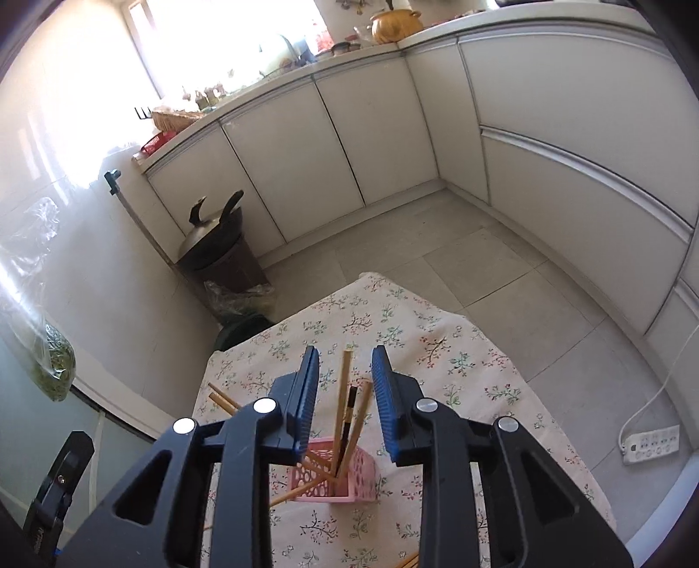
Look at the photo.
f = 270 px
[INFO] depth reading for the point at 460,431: 0.06 m.
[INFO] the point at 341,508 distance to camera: 0.27 m.
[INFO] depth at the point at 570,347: 0.51 m.
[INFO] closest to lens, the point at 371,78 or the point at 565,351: The point at 565,351.
